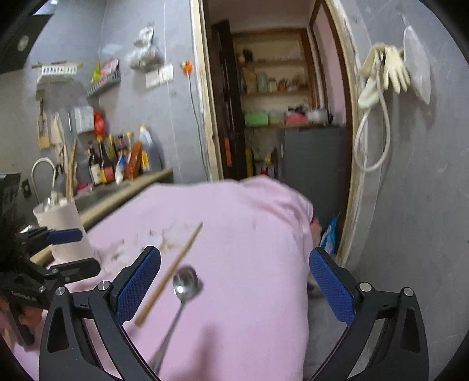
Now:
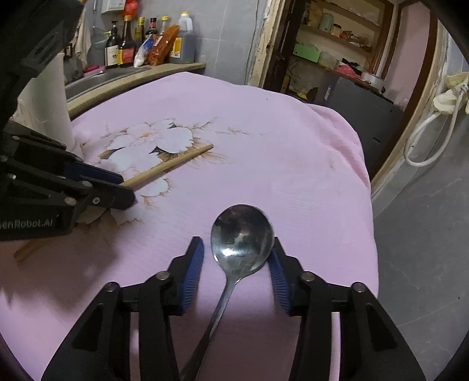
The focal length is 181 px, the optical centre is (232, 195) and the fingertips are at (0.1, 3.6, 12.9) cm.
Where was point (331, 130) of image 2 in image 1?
[256, 198]
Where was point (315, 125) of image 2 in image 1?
[247, 199]
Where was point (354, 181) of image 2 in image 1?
[277, 228]
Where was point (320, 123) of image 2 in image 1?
[249, 197]
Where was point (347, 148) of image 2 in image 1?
[273, 205]
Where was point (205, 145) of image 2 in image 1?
[170, 243]
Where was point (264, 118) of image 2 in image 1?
[208, 210]
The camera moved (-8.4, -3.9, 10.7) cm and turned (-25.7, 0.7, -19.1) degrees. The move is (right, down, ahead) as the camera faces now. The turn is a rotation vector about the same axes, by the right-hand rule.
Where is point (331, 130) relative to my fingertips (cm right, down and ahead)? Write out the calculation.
Match in image 1: (256, 198)
Lens distortion: too large to triangulate
Estimated depth ≈ 25.7 cm
Right of the camera ≈ 16.5 cm
Down from the camera ≈ -11.0 cm
From the fingertips = (right, down, depth) - fingertips = (16.5, -11.0, 25.7) - (0.1, 3.6, 12.9) = (16.4, -14.6, 12.8) cm
Would the fingertips close on that exact spot? no
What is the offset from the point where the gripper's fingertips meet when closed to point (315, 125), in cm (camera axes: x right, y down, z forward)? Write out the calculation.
Match in image 1: (247, 199)
Lens distortion: too large to triangulate
Estimated depth ≈ 26.5 cm
Right of the camera ≈ 14.0 cm
Down from the camera ≈ -11.8 cm
From the fingertips = (right, down, depth) - fingertips = (14.0, -11.8, 26.5) - (0.1, 3.6, 12.9) = (13.9, -15.4, 13.6) cm
Would the fingertips close on that exact spot? no
